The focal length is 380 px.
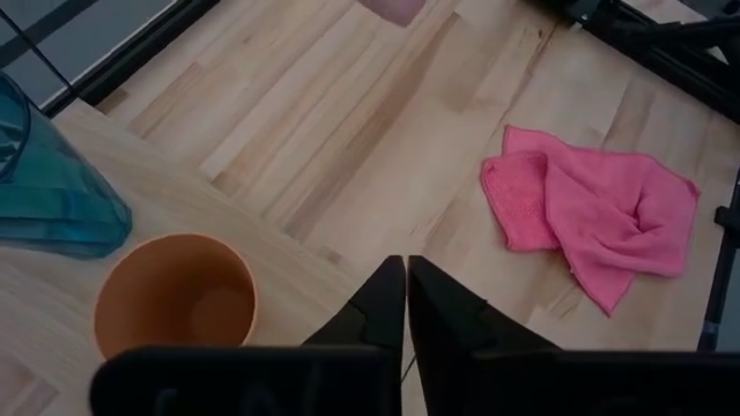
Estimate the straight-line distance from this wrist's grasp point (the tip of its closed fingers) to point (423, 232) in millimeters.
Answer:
321

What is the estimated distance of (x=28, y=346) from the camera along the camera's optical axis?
0.944 feet

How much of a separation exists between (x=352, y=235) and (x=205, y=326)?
169mm

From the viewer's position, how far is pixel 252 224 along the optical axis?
0.349 m

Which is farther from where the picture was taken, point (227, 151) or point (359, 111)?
point (359, 111)

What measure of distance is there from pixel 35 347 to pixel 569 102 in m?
0.653

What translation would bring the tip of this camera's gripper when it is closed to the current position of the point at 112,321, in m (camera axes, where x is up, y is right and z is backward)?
(-0.042, -0.154, -0.095)

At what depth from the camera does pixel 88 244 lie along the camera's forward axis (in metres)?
0.280

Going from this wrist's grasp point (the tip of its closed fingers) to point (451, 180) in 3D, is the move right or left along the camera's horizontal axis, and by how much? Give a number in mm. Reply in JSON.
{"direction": "right", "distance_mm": 86}

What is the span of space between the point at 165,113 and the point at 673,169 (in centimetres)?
67.2

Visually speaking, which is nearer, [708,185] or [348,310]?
[348,310]

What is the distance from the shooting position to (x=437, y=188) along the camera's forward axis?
448 millimetres

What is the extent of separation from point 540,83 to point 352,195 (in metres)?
0.331

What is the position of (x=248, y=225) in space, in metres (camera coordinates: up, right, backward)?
(-0.014, -0.116, -0.348)

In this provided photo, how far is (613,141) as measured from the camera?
0.525 m

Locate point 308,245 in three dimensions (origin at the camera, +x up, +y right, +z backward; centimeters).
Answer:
(-3.6, -6.8, -39.7)

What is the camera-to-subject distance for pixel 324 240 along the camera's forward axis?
403 millimetres

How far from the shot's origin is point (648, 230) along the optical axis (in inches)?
17.85

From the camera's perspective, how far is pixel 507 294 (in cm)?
42.1

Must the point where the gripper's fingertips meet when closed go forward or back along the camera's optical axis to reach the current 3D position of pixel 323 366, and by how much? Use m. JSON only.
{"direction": "back", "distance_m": 0.075}

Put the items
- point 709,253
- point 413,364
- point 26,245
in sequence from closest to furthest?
point 26,245 < point 413,364 < point 709,253

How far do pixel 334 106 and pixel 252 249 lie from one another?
0.210 metres

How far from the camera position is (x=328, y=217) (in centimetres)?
41.2

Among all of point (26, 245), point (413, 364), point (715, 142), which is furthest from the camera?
point (715, 142)

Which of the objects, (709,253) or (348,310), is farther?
(709,253)

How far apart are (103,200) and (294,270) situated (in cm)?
15.8

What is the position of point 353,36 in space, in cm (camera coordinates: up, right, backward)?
(23.5, -2.6, -50.0)
